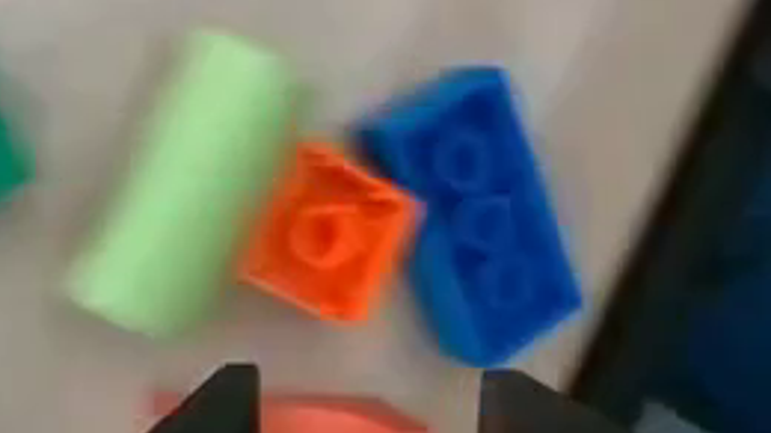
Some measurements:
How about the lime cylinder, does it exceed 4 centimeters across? No.
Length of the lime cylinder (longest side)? 5.9 centimeters.
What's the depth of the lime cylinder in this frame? 18.6 centimeters.
